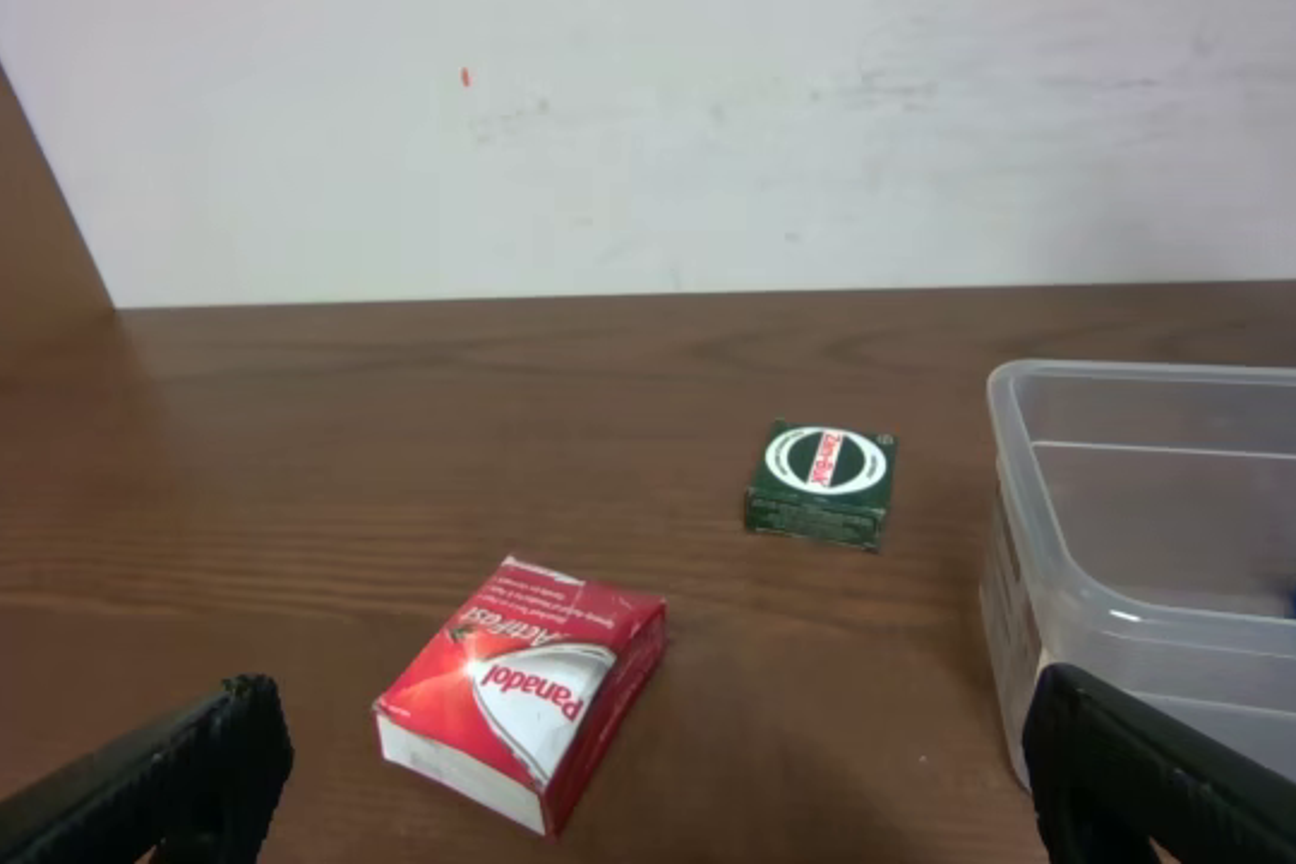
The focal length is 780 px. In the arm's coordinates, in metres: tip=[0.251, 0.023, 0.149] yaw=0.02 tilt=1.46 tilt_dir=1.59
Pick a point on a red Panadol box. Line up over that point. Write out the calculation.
Red Panadol box: pixel (524, 723)
Where the gripper would land: below the picture
Error right in the picture ≈ -0.041 m
Error up in the picture ≈ 0.098 m
Picture right, in the arm's axes = (cos(yaw), sin(yaw)) = (cos(0.02), sin(0.02)) = (1.000, 0.020)
Picture up, in the arm's axes = (-sin(yaw), cos(yaw)) = (-0.020, 1.000)
Move = error right × picture right + error up × picture up = -0.041 × (1.000, 0.020) + 0.098 × (-0.020, 1.000) = (-0.043, 0.097) m
Target = tip + move = (0.251, 0.023) + (-0.043, 0.097) = (0.208, 0.120) m
Distance to move = √((-0.043)² + 0.097²) = 0.106 m
Lined up before moving (within 0.02 m)? 0.106 ≥ 0.02, so no
